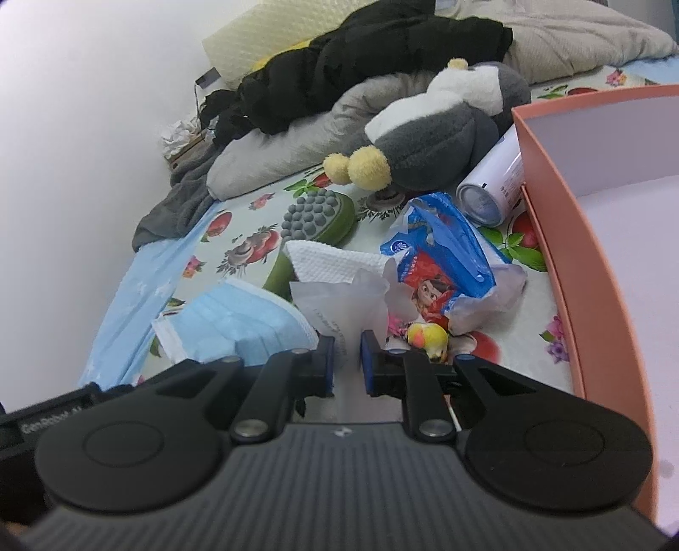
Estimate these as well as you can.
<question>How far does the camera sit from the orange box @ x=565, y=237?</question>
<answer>approx. 17.0 cm</answer>
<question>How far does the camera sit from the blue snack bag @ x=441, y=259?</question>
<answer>approx. 27.3 cm</answer>
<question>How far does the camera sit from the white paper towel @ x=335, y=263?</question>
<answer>approx. 28.2 cm</answer>
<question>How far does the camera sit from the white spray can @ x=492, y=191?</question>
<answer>approx. 27.3 cm</answer>
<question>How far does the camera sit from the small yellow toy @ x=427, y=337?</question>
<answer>approx. 23.6 cm</answer>
